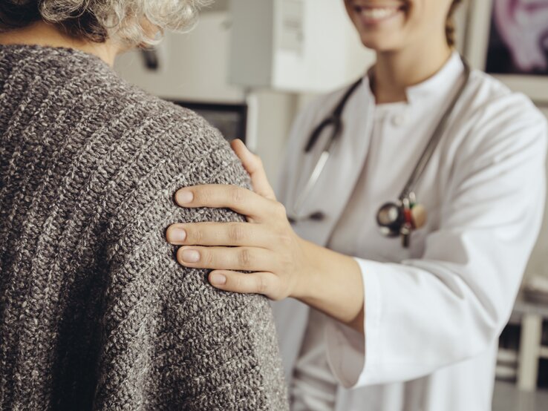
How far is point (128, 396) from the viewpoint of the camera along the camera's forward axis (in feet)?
1.87

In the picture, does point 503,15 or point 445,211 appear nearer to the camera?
point 445,211

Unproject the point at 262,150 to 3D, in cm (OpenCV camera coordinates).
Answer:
(-6, -26, 286)

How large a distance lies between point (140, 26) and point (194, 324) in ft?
1.07

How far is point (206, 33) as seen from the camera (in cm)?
284

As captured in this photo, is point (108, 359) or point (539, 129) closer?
point (108, 359)

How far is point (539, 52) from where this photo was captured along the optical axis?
8.86 feet

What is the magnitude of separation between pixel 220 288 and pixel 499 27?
2.55 meters

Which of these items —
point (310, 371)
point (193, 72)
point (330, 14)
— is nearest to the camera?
point (310, 371)

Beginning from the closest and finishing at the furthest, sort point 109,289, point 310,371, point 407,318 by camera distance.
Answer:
point 109,289
point 407,318
point 310,371

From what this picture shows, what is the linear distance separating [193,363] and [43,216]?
0.67ft

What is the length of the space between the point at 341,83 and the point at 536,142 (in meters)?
1.67

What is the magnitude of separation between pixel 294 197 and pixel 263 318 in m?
0.74

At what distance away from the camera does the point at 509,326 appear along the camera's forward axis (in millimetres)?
2762

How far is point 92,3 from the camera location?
0.60 m

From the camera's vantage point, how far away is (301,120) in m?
1.47

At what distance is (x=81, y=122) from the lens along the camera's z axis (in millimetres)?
573

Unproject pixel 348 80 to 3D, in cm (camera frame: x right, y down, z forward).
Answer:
(36, -60, 284)

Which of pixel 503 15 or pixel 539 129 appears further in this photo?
pixel 503 15

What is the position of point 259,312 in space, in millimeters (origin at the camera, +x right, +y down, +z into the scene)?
(-15, 114, 636)

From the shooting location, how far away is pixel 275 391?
65cm

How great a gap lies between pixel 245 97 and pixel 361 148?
1108 mm

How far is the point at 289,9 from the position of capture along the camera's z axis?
2154 millimetres
